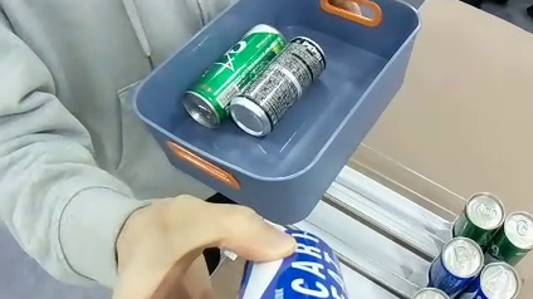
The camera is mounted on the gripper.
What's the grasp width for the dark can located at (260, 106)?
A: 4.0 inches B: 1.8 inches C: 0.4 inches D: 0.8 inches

B: 1.8 inches

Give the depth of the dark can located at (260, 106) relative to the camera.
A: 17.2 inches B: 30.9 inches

A: 17.2 inches

